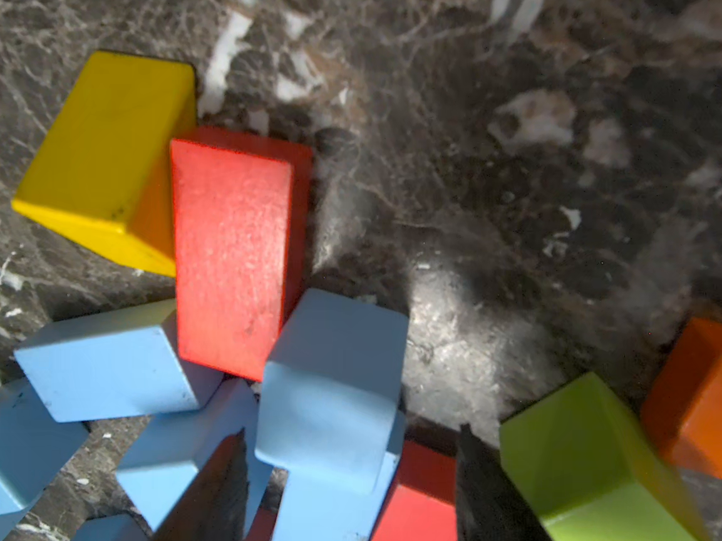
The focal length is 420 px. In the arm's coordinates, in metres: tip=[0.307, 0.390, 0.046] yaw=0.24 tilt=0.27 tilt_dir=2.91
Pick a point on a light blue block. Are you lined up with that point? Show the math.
Light blue block: pixel (333, 372)
Where the gripper would land: (348, 455)
Error right in the picture ≈ -0.005 m
Error up in the picture ≈ 0.019 m
Picture right, in the arm's axes = (cos(yaw), sin(yaw)) = (cos(0.24), sin(0.24)) = (0.971, 0.238)
Picture up, in the arm's axes = (-sin(yaw), cos(yaw)) = (-0.238, 0.971)
Move = error right · picture right + error up · picture up = -0.005 · (0.971, 0.238) + 0.019 · (-0.238, 0.971) = (-0.009, 0.017) m
New position = tip + move = (0.307, 0.390) + (-0.009, 0.017) = (0.298, 0.407) m
Distance to move = √((-0.009)² + 0.017²) = 0.019 m
Lined up (within 0.02 m)? 0.019 < 0.02, so yes
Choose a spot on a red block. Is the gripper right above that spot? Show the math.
Red block: pixel (241, 176)
Where the gripper would land: (348, 455)
Error right in the picture ≈ -0.028 m
Error up in the picture ≈ 0.055 m
Picture right, in the arm's axes = (cos(yaw), sin(yaw)) = (cos(0.24), sin(0.24)) = (0.971, 0.238)
Picture up, in the arm's axes = (-sin(yaw), cos(yaw)) = (-0.238, 0.971)
Move = error right · picture right + error up · picture up = -0.028 · (0.971, 0.238) + 0.055 · (-0.238, 0.971) = (-0.040, 0.047) m
New position = tip + move = (0.307, 0.390) + (-0.040, 0.047) = (0.267, 0.437) m
Distance to move = √((-0.040)² + 0.047²) = 0.062 m
Lined up (within 0.02 m)? 0.062 ≥ 0.02, so no
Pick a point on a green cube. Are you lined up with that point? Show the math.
Green cube: pixel (612, 503)
Where the gripper would land: (348, 455)
Error right in the picture ≈ 0.053 m
Error up in the picture ≈ 0.001 m
Picture right, in the arm's axes = (cos(yaw), sin(yaw)) = (cos(0.24), sin(0.24)) = (0.971, 0.238)
Picture up, in the arm's axes = (-sin(yaw), cos(yaw)) = (-0.238, 0.971)
Move = error right · picture right + error up · picture up = 0.053 · (0.971, 0.238) + 0.001 · (-0.238, 0.971) = (0.051, 0.014) m
New position = tip + move = (0.307, 0.390) + (0.051, 0.014) = (0.358, 0.404) m
Distance to move = √(0.051² + 0.014²) = 0.053 m
Lined up (within 0.02 m)? 0.053 ≥ 0.02, so no
